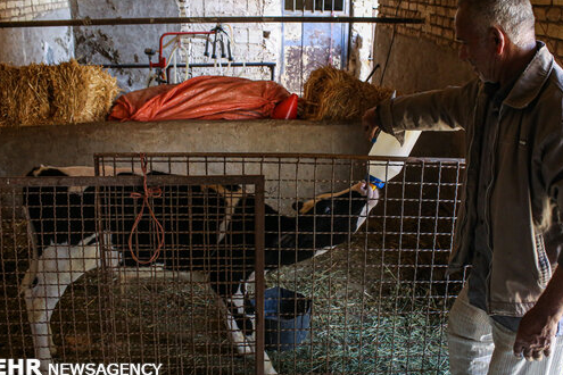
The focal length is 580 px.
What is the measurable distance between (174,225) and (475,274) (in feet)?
6.43

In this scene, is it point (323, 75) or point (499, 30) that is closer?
point (499, 30)

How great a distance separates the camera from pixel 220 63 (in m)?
10.9

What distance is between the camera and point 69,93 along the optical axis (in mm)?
5387

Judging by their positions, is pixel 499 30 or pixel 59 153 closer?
pixel 499 30

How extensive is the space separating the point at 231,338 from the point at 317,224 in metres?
0.86

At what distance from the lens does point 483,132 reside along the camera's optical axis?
2.39m

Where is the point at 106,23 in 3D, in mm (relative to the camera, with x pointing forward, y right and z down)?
(6638, -1995, -1875)

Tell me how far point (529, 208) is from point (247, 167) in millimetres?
3989

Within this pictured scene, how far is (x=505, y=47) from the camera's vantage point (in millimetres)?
2083

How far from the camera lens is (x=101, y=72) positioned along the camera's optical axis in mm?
5811

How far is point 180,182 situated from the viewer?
2.61 metres

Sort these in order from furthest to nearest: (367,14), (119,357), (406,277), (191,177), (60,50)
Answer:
(367,14) → (60,50) → (406,277) → (119,357) → (191,177)

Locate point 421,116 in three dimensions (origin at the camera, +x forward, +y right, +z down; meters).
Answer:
(2.82, 0.69, -0.35)

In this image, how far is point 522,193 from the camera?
2115mm

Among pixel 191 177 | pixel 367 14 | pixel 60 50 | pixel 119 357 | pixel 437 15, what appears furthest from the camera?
pixel 367 14

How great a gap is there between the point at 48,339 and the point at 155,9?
1098 cm

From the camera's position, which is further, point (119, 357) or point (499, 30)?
point (119, 357)

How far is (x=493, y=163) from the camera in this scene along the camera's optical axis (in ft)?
7.34

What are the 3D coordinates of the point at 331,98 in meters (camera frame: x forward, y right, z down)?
(5.70, 0.50, -0.89)

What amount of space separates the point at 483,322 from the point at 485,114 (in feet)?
3.24

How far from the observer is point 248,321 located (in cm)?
377

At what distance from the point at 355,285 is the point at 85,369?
2.55 meters
